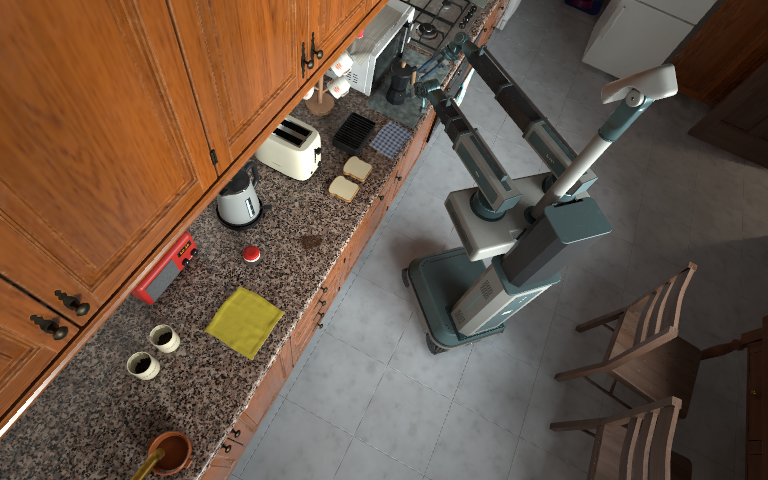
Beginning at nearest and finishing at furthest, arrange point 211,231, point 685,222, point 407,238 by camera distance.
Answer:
point 211,231, point 407,238, point 685,222

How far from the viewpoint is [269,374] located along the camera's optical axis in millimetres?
1652

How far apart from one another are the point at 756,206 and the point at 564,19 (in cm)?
247.5

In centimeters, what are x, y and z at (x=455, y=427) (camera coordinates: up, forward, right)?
(-102.1, 233.7, 38.9)

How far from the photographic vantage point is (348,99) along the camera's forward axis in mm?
2129

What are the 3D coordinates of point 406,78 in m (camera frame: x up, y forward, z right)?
(0.757, 2.012, 0.105)

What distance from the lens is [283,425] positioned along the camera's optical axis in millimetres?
2206

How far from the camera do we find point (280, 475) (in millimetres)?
2100

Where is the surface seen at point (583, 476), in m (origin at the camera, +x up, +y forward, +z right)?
(-1.280, 2.323, 1.080)

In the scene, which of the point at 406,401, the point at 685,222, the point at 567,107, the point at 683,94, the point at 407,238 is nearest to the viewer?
the point at 406,401

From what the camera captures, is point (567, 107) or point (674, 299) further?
point (567, 107)

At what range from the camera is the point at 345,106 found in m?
2.10

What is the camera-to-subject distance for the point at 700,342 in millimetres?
2837

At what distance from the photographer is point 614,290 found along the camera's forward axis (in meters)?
2.92

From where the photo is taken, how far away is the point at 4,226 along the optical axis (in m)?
0.61

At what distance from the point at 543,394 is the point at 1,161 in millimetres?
2610

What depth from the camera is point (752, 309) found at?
303.3cm

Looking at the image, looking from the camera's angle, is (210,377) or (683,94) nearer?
(210,377)

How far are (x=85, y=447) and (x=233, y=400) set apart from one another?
0.43 meters

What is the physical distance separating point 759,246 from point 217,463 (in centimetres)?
401.1

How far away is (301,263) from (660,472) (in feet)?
4.86

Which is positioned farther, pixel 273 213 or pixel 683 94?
pixel 683 94

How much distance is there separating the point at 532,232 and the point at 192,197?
44.37 inches
